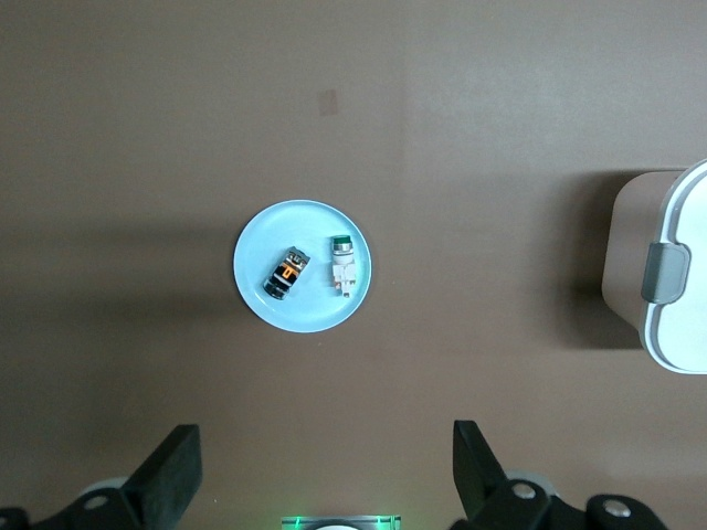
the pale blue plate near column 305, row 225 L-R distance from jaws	left: 6.0 cm
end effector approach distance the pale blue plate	42.2 cm
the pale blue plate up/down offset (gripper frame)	up: 8.5 cm
